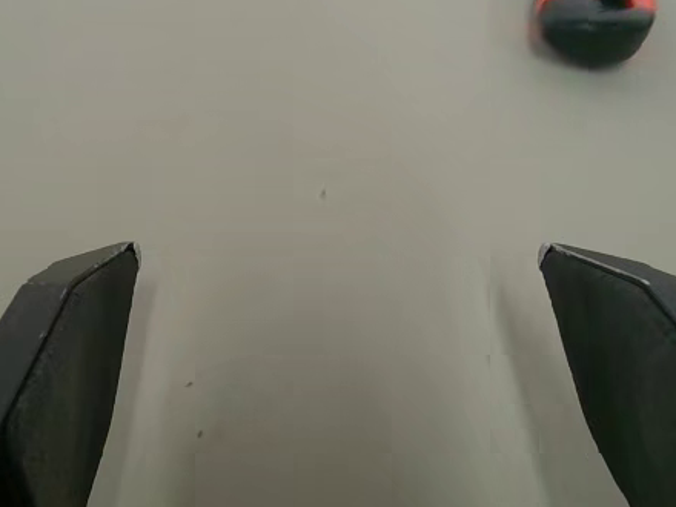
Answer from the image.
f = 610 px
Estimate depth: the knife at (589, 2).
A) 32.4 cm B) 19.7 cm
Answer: B)
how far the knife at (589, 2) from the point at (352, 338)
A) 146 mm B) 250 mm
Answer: A)
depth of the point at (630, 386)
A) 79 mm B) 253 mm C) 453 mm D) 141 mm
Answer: A)
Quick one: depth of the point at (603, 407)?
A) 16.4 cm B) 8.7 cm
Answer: B)
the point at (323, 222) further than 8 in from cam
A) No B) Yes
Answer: A)
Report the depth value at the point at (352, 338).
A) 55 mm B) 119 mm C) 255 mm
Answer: B)
